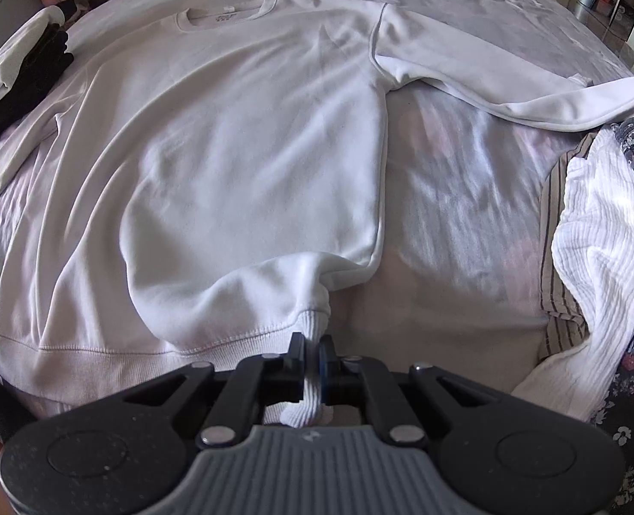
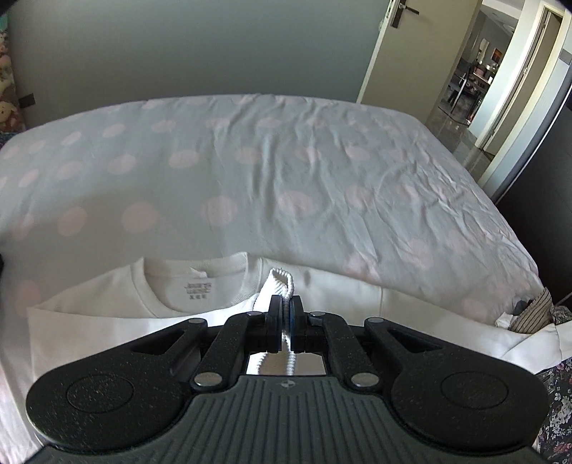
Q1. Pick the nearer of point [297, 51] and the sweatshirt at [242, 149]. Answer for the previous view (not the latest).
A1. The sweatshirt at [242, 149]

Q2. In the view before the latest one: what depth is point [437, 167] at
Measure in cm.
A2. 27.9 cm

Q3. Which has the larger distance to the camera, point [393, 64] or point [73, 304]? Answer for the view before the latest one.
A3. Point [393, 64]

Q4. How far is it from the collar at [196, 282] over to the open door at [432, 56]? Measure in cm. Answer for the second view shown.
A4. 204.2 cm

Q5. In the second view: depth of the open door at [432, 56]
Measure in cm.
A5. 135.3 cm

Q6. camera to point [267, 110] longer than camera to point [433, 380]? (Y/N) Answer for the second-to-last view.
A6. Y

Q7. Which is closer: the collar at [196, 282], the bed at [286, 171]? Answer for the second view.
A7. The collar

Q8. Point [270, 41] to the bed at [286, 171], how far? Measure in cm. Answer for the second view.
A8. 118.9 cm

